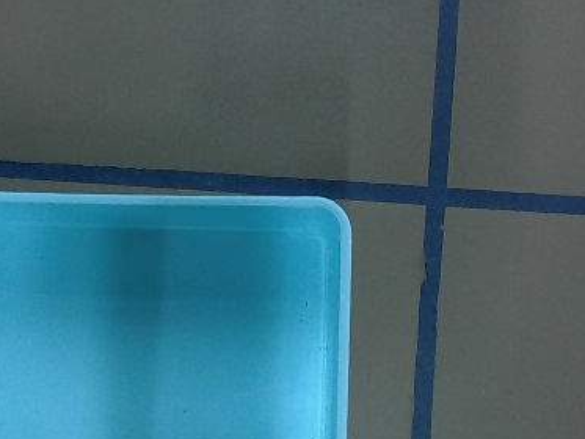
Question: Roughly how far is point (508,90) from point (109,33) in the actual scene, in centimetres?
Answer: ~22.6cm

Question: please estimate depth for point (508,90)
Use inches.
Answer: ~15.7in

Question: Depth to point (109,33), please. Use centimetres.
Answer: ~41.0cm

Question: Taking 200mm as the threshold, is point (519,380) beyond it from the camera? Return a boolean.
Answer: True

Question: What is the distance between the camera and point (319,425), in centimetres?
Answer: ~39.3cm

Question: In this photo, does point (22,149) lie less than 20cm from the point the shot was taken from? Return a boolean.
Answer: False

